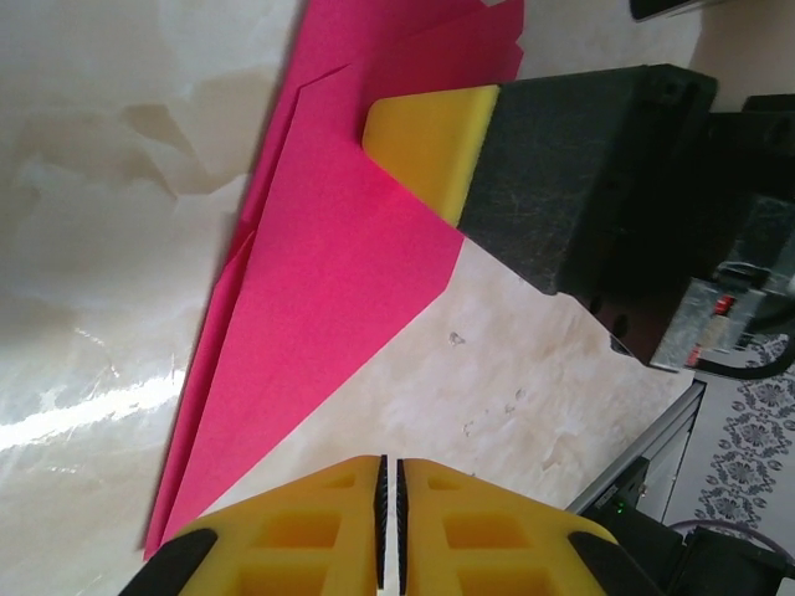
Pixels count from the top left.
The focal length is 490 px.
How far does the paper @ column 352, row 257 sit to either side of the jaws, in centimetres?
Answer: left: 1.3 cm
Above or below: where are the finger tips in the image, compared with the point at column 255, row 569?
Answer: above
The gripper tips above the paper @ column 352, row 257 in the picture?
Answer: no
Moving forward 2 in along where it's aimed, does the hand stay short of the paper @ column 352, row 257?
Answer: yes
